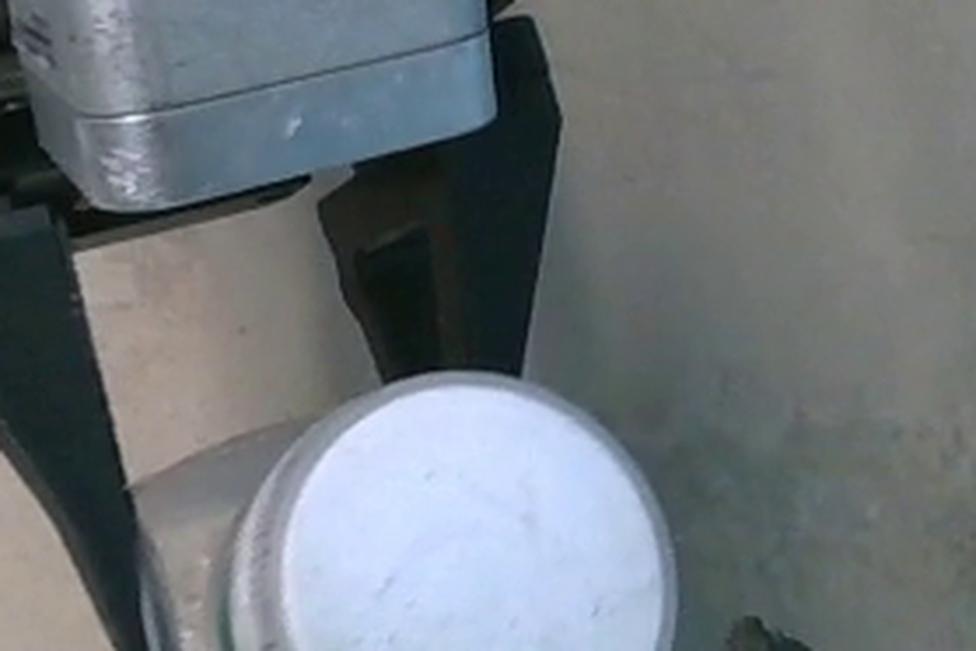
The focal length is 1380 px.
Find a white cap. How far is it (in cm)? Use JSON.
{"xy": [449, 582], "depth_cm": 12.2}
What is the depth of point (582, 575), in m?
0.123
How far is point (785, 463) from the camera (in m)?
0.414
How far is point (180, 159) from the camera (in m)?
0.125
